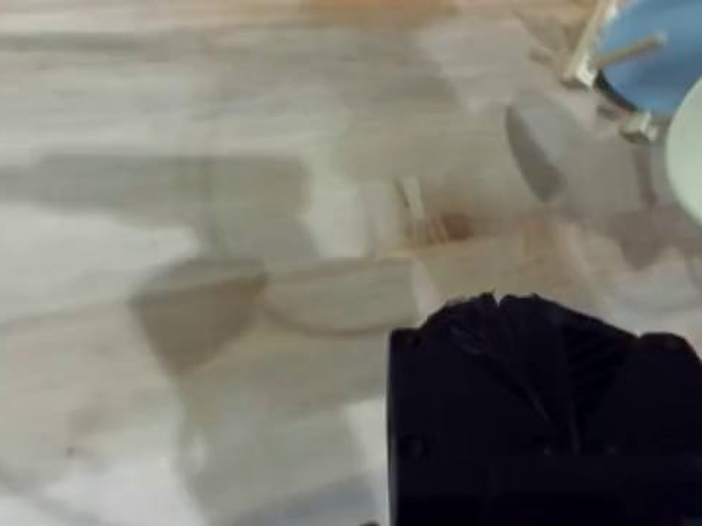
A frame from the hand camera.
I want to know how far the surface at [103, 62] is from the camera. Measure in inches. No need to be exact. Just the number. 11
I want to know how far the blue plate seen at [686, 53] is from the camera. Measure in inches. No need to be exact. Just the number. 13
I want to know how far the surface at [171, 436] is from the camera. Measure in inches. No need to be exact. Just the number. 12
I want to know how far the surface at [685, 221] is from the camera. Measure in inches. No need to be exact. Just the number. 16
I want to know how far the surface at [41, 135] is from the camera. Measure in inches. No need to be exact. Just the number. 11
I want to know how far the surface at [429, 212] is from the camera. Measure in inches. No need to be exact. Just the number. 13
